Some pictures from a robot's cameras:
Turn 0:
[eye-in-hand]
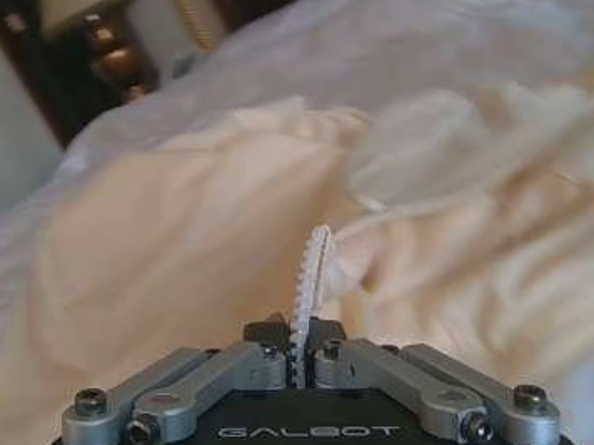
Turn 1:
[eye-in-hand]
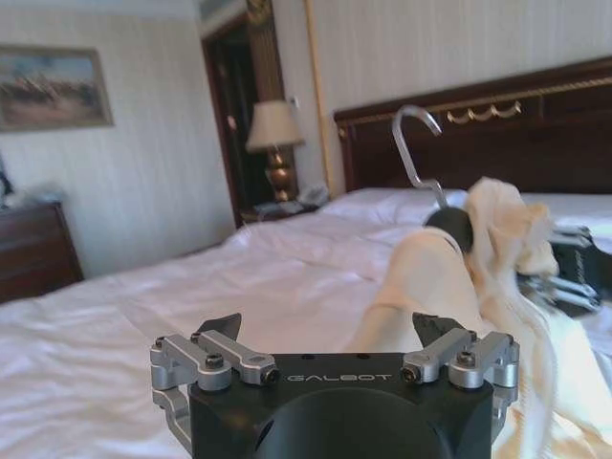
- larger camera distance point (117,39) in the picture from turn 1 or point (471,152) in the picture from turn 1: Point (117,39) in the picture from turn 1
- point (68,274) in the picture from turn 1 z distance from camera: 273 cm
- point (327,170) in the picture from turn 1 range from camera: 278 cm
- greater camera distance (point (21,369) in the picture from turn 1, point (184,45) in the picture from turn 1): Point (184,45) in the picture from turn 1
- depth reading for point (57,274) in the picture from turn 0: 38 cm
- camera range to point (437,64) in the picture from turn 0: 72 cm
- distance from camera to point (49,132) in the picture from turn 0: 383 cm
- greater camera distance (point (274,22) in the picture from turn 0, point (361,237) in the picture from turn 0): Point (274,22) in the picture from turn 0
